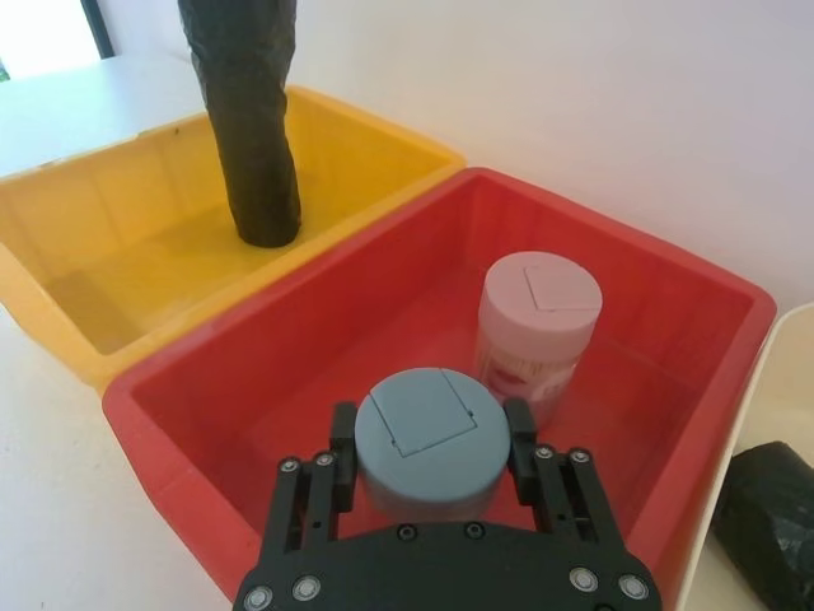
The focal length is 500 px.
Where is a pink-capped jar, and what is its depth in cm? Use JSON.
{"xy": [537, 331], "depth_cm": 19.2}
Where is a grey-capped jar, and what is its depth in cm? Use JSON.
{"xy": [431, 437], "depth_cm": 15.7}
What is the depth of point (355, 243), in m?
0.249
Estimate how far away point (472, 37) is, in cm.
33.9
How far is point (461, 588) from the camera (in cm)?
9.9
